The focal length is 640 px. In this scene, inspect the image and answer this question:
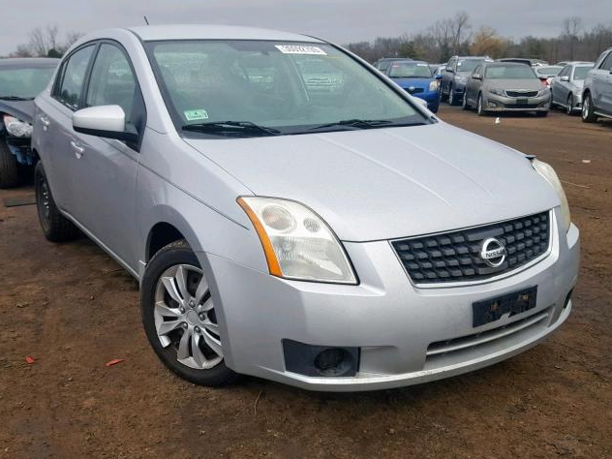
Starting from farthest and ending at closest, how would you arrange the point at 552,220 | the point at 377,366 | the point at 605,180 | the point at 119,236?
the point at 605,180, the point at 119,236, the point at 552,220, the point at 377,366

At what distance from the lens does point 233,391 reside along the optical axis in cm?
290

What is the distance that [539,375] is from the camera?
307 centimetres

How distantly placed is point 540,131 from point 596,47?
57.2m

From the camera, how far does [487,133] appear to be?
1347 centimetres

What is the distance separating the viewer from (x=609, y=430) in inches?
103

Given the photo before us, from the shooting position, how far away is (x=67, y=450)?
252 cm

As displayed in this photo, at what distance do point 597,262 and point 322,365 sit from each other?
9.94 ft

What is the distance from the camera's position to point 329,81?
385cm

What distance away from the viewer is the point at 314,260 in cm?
239

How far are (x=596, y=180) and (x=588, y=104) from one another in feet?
25.9

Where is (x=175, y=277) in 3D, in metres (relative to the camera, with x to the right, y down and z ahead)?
(-0.59, 0.22, 2.92)

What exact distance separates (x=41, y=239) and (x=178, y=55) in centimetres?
276

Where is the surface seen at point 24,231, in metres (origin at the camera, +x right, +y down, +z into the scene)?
(-2.52, 0.02, 5.77)

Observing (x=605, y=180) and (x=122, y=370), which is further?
(x=605, y=180)

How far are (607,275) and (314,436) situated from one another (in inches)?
109

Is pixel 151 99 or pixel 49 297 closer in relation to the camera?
pixel 151 99

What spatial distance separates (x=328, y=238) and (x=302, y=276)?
170mm

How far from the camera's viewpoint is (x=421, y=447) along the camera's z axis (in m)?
2.51

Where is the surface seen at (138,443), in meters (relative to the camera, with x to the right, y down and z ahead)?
(-0.66, 0.85, 2.56)

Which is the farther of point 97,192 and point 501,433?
point 97,192

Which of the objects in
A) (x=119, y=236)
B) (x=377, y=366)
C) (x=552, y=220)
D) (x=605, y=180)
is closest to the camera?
(x=377, y=366)

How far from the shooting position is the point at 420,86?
1758 cm
